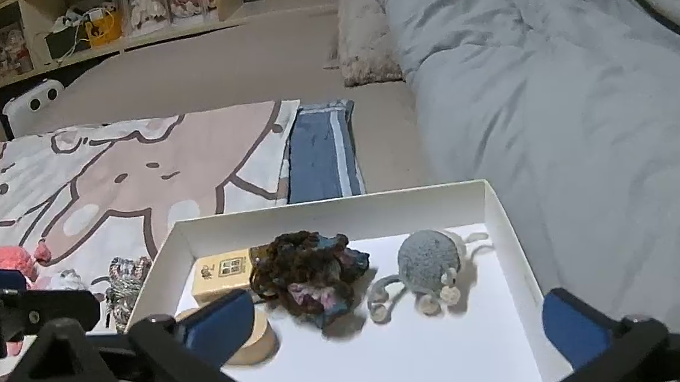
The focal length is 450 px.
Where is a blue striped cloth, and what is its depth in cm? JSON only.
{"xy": [324, 167], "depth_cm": 55.3}
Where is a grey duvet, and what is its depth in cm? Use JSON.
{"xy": [584, 64], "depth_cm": 42.5}
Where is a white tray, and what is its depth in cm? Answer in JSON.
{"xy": [487, 357], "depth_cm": 31.5}
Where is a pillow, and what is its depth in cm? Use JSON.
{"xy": [367, 51], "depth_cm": 80.4}
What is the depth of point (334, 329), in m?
0.346
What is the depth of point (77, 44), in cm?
110.6
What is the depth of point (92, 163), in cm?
59.4
